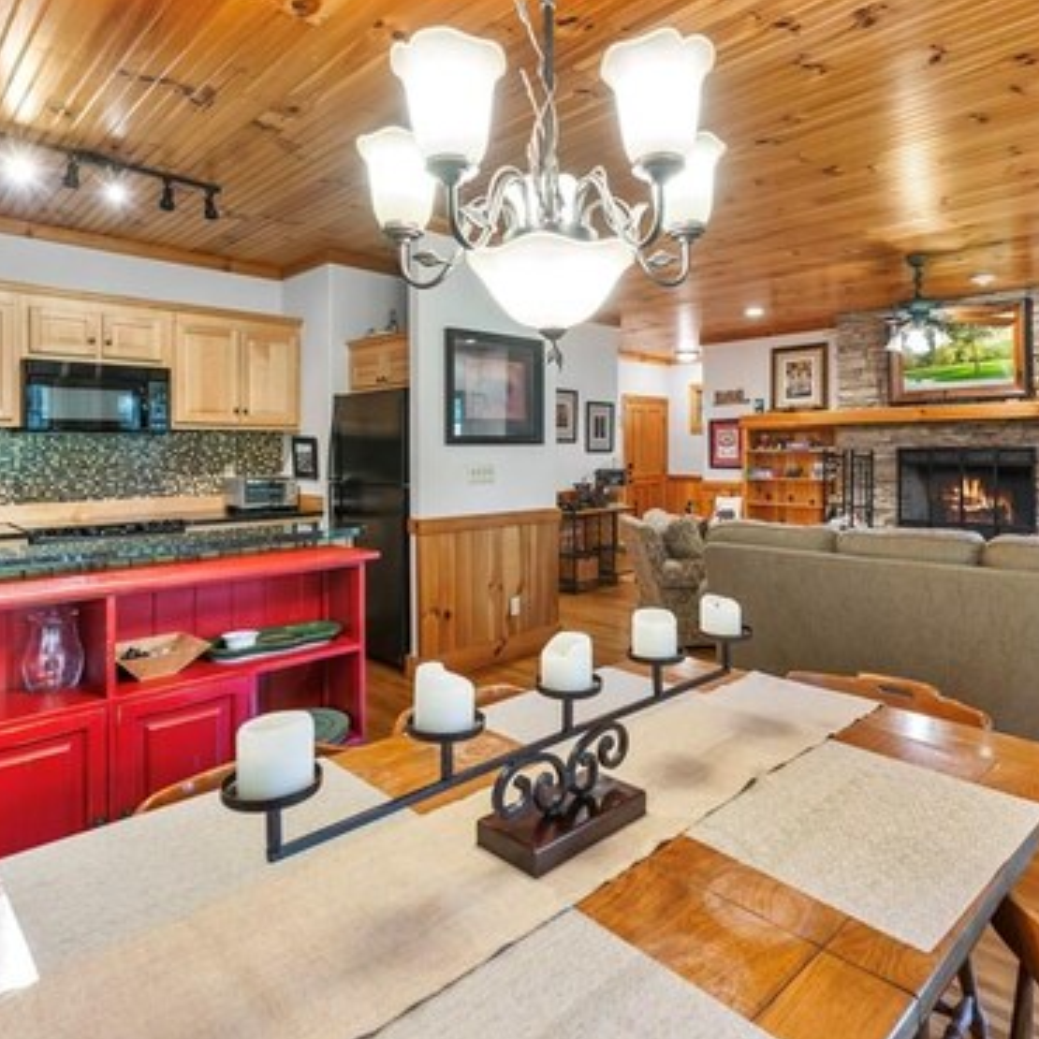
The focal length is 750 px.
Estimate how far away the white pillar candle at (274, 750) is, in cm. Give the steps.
Opposite edges: (274, 711), (274, 800)
Physical span ≈ 10.6 cm
Span in the image = 800 − 711 = 89 px
Distance = focal length × physical span ÷ span in the image = 750 × 10.6 ÷ 89 = 89.3 cm
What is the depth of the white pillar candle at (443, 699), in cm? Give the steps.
Opposite edges: (438, 661), (438, 736)
Physical span ≈ 10.7 cm
Span in the image = 736 − 661 = 75 px
Distance = focal length × physical span ÷ span in the image = 750 × 10.7 ÷ 75 = 107.0 cm
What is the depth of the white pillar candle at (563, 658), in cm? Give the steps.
Opposite edges: (566, 630), (566, 693)
Physical span ≈ 10.8 cm
Span in the image = 693 − 630 = 63 px
Distance = focal length × physical span ÷ span in the image = 750 × 10.8 ÷ 63 = 128.6 cm
